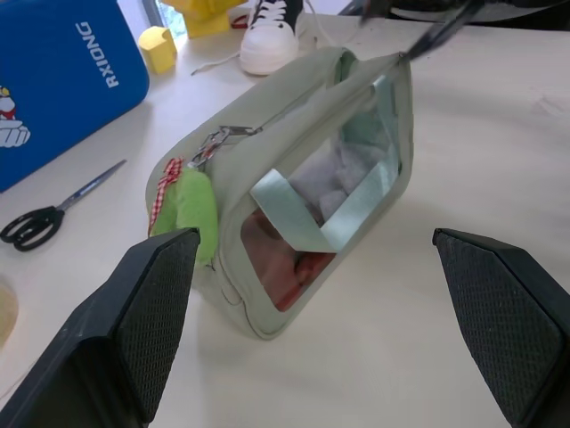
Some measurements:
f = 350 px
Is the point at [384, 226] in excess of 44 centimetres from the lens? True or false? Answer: False.
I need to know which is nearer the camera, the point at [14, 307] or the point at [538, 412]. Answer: point at [538, 412]
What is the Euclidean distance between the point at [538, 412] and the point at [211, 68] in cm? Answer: 68.1
